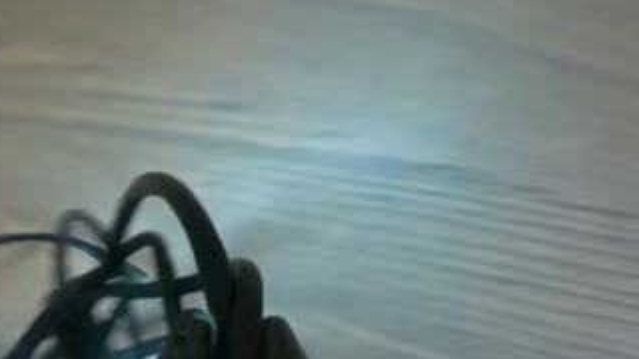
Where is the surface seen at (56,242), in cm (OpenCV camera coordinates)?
(-17.6, 4.2, 42.4)

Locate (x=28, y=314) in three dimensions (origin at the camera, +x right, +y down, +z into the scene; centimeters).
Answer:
(-19.1, 8.8, 41.8)

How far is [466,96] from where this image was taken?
449 millimetres

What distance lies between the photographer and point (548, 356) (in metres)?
0.433

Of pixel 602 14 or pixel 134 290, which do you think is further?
pixel 602 14

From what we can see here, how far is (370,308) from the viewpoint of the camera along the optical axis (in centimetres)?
43.0

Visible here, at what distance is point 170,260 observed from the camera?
42.5 centimetres

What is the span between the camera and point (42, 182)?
427mm

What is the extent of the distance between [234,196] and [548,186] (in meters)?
0.206

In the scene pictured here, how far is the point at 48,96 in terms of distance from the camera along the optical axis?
0.434 m

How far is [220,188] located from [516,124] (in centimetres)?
20.3

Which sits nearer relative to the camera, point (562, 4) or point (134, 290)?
point (134, 290)

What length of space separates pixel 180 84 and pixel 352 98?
11.9 cm

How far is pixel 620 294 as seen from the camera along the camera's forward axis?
0.439 m

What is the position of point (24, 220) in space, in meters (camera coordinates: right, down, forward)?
(-0.199, 0.028, 0.424)

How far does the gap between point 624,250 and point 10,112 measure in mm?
419

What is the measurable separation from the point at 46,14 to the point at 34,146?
0.097 metres

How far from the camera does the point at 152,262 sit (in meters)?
0.424

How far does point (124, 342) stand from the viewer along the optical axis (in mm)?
418

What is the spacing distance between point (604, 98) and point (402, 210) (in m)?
0.157
